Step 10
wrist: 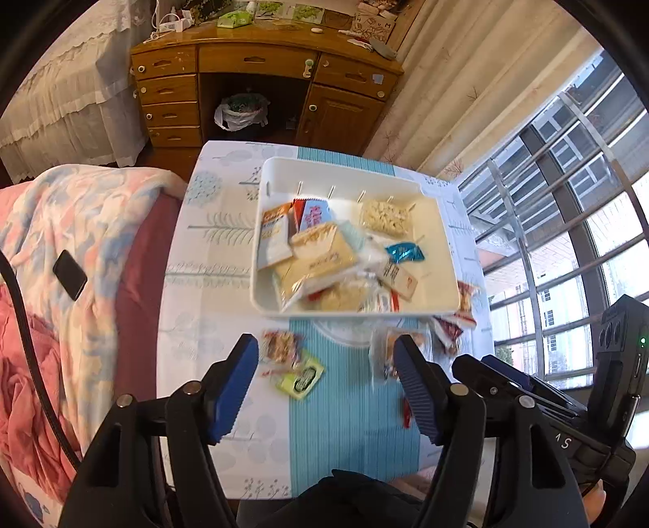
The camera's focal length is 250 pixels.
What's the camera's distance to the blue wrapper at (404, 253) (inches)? 17.1 inches.
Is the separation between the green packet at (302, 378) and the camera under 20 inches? Yes.
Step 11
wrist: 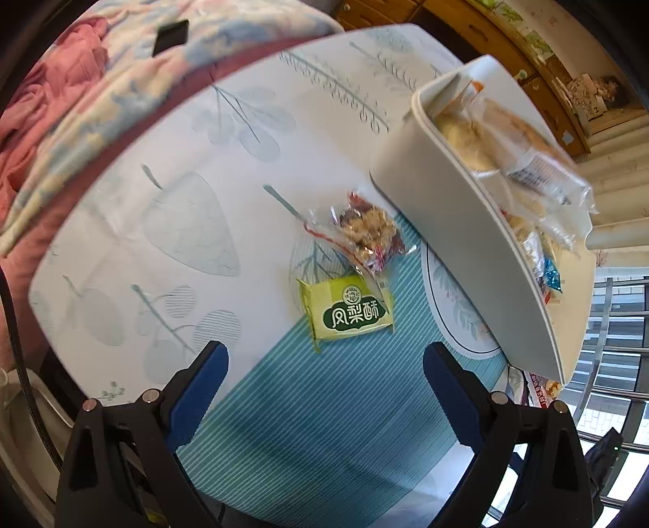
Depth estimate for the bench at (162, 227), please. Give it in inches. 5.8 inches.
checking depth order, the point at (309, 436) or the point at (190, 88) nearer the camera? The point at (309, 436).
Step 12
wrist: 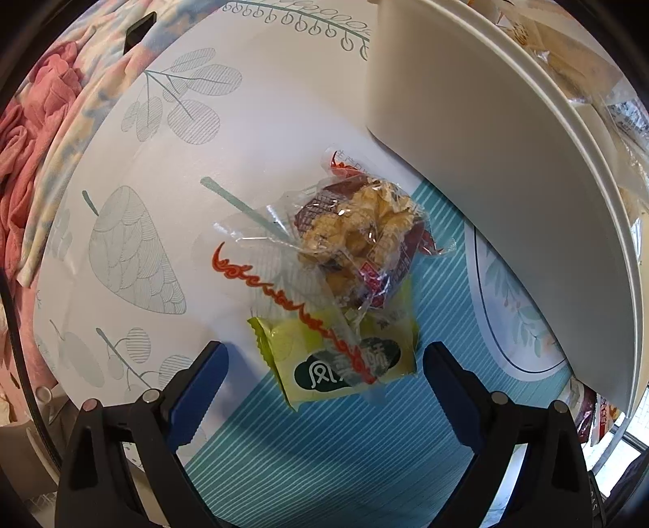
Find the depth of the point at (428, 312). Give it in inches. 4.0 inches.
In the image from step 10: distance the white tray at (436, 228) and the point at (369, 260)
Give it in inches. 6.7 inches.
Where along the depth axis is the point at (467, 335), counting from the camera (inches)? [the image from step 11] 8.2 inches.
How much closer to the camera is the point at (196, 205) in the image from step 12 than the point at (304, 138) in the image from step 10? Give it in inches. 39.5 inches.
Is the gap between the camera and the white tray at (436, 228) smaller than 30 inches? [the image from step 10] Yes.
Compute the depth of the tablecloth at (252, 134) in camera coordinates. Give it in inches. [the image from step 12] 3.7 inches.
